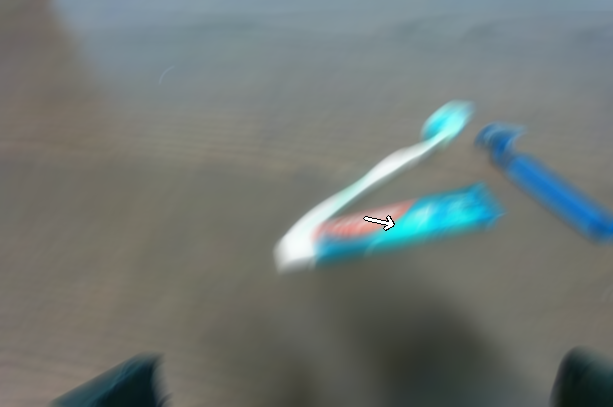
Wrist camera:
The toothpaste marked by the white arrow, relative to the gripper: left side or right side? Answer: Hmm, right.
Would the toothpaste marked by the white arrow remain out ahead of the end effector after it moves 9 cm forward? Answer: Yes
